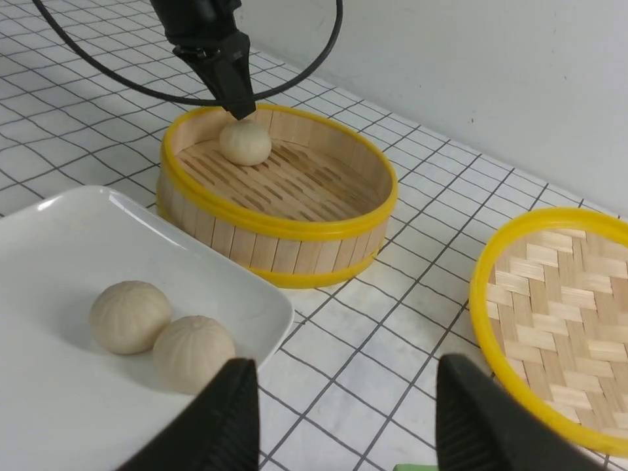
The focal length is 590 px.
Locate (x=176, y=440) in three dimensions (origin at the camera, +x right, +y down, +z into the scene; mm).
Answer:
(-20, 29, 84)

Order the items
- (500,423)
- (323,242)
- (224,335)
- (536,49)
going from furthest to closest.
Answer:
(536,49) → (323,242) → (224,335) → (500,423)

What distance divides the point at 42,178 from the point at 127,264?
15.1cm

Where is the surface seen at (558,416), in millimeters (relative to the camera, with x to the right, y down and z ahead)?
(175, 130, 422)

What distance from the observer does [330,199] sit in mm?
580

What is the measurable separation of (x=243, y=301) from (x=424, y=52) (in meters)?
0.505

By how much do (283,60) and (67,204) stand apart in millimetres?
518

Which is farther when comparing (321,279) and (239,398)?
(321,279)

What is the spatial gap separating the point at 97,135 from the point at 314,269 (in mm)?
306

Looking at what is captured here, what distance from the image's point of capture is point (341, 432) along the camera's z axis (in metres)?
0.392

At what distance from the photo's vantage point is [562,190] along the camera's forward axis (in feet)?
2.548

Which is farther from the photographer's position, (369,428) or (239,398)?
(369,428)

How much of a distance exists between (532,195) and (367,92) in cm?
29.2

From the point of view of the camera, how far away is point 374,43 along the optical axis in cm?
84.8

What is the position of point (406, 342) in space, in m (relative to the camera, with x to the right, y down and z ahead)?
(0.075, 0.087, 0.477)

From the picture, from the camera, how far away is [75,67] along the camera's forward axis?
0.768 meters

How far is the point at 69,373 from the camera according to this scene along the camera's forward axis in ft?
1.268

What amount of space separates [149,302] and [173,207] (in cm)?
13.0

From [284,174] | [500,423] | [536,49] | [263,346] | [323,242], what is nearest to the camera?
[500,423]

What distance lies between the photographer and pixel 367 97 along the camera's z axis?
0.893 metres

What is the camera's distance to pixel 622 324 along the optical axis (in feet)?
1.622

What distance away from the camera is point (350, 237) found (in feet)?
1.611

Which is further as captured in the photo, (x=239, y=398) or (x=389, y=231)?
(x=389, y=231)
